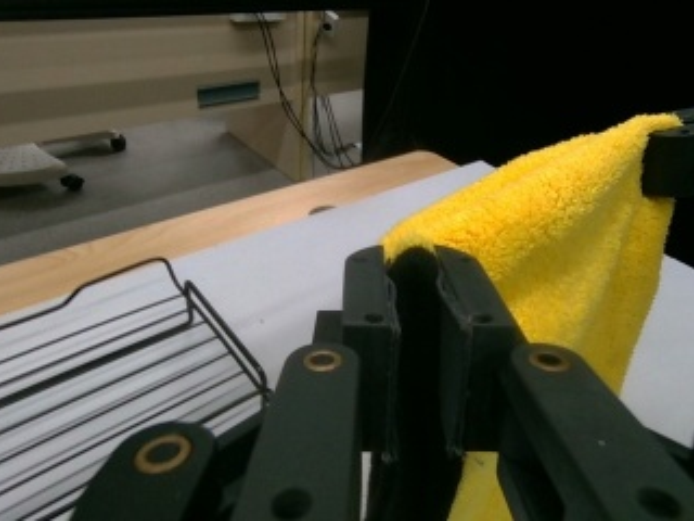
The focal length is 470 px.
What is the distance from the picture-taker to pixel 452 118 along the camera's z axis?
142.9 centimetres

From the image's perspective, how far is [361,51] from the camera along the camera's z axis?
1659mm

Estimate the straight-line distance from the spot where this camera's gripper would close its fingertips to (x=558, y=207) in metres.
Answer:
0.047

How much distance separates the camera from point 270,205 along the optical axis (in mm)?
562

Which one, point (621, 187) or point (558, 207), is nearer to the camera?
point (558, 207)

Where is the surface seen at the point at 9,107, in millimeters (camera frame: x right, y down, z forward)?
(-827, -376, 1172)

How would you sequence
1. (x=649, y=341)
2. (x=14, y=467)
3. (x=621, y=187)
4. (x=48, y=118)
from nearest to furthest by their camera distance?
(x=621, y=187) < (x=14, y=467) < (x=649, y=341) < (x=48, y=118)

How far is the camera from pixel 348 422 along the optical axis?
0.058 m

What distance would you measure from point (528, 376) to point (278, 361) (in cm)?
30.0

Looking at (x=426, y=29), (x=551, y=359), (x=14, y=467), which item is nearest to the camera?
(x=551, y=359)

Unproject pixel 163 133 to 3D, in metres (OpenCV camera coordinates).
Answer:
(-0.803, -0.558, 2.087)

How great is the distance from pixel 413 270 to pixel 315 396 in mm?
43

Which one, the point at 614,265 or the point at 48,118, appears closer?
the point at 614,265

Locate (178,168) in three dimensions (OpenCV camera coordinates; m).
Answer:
(-0.652, -0.358, 1.848)

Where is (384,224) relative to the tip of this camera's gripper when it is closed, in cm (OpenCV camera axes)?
(2.9, -4.6, 39.9)

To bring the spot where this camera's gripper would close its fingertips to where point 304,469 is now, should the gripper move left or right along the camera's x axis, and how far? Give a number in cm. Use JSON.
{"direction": "left", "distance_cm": 1.7}

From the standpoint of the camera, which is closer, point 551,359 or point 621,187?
point 551,359

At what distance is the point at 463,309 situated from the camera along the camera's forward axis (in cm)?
7.8

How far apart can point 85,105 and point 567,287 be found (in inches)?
56.43

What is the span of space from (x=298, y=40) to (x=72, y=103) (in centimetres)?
68.8

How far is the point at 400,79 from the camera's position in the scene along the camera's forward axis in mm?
1466

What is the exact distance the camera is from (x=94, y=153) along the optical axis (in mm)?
1882

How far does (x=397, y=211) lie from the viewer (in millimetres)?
537

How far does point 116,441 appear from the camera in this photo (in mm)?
288

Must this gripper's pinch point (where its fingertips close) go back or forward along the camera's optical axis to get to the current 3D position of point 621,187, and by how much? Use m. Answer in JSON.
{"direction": "forward", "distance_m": 0.031}

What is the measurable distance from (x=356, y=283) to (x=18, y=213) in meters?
1.773

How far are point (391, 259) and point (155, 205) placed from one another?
5.470 ft
